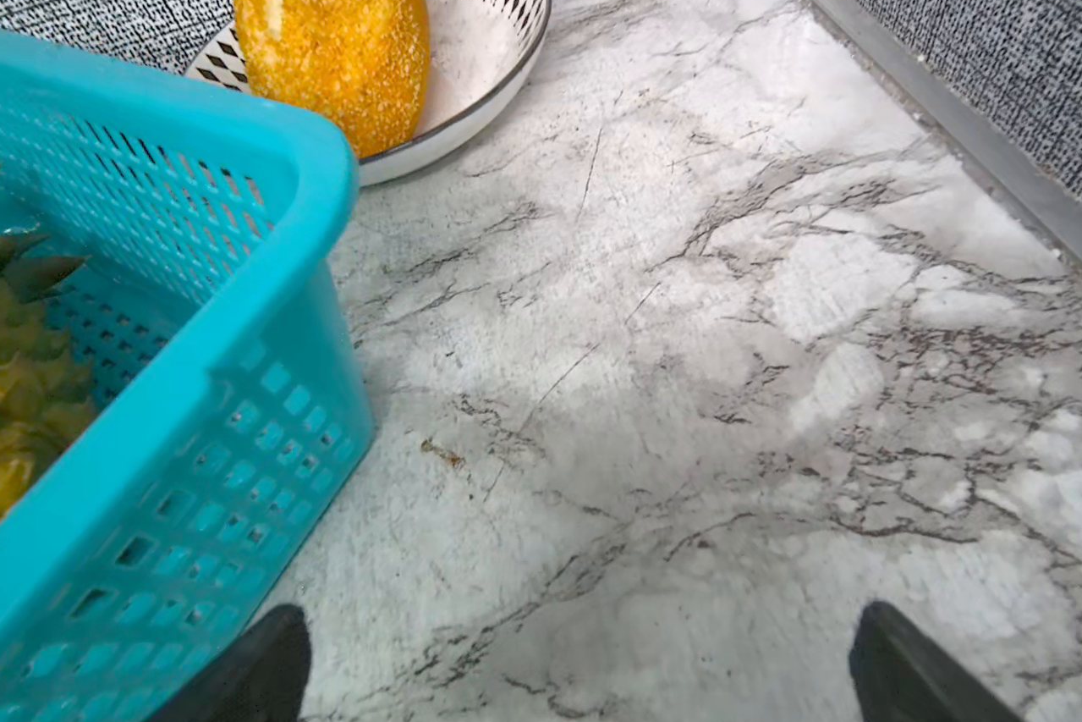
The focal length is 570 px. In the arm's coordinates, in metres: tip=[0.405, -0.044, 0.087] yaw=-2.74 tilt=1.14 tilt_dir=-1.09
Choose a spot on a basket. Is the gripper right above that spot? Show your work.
Basket: at (212, 388)
Going straight down, the gripper lands at: (629, 702)
Offset right in the image ≈ -0.063 m
Offset up in the image ≈ 0.033 m
Image right, in the arm's axes = (cos(yaw), sin(yaw)) = (cos(-2.74), sin(-2.74)) = (-0.920, -0.391)
Image up, in the arm's axes = (-sin(yaw), cos(yaw)) = (0.391, -0.920)
Move = offset right · image right + offset up · image up = -0.063 · (-0.920, -0.391) + 0.033 · (0.391, -0.920) = (0.071, -0.006) m
New position = tip + move = (0.405, -0.044) + (0.071, -0.006) = (0.476, -0.050) m
Length of the move = √(0.071² + (-0.006)²) = 0.071 m
Lined up (within 0.02 m)? 0.071 ≥ 0.02, so no
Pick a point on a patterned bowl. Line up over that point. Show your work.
Patterned bowl: at (493, 27)
Going straight down, the gripper lands at: (629, 702)
Offset right in the image ≈ -0.063 m
Offset up in the image ≈ 0.308 m
Image right, in the arm's axes = (cos(yaw), sin(yaw)) = (cos(-2.74), sin(-2.74)) = (-0.920, -0.391)
Image up, in the arm's axes = (-sin(yaw), cos(yaw)) = (0.391, -0.920)
Move = offset right · image right + offset up · image up = -0.063 · (-0.920, -0.391) + 0.308 · (0.391, -0.920) = (0.178, -0.259) m
New position = tip + move = (0.405, -0.044) + (0.178, -0.259) = (0.583, -0.303) m
Length of the move = √(0.178² + (-0.259)²) = 0.314 m
Lined up before moving (within 0.02 m)? 0.314 ≥ 0.02, so no
